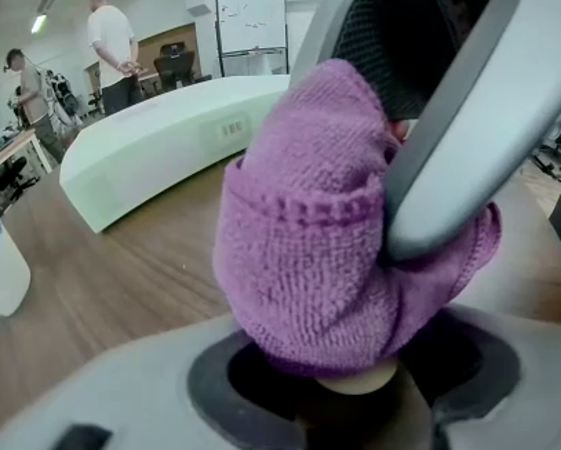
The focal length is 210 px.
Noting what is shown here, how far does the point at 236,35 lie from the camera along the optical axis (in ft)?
5.75

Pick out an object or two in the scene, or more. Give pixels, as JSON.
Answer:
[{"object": "cloth", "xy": [313, 251]}]

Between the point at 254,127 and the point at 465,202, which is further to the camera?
the point at 254,127

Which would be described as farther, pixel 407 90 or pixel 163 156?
pixel 163 156

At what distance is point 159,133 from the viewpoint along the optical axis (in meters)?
0.18

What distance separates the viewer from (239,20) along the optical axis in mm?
1665

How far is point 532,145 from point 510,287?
5.23 inches

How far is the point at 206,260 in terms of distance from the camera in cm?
15.3

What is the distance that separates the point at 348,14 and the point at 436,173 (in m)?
0.08

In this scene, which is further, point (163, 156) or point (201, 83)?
point (201, 83)

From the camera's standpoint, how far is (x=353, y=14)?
0.189 feet

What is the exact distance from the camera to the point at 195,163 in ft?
0.71

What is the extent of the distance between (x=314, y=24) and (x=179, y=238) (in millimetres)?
173

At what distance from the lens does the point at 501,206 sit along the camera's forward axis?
0.428ft

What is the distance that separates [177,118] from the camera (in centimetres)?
18.9

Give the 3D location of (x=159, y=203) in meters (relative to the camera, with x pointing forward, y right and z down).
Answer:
(0.208, -0.122, -0.018)

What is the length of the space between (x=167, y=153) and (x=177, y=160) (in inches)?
0.48

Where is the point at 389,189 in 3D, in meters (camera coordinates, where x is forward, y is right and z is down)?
(0.050, 0.029, -0.009)
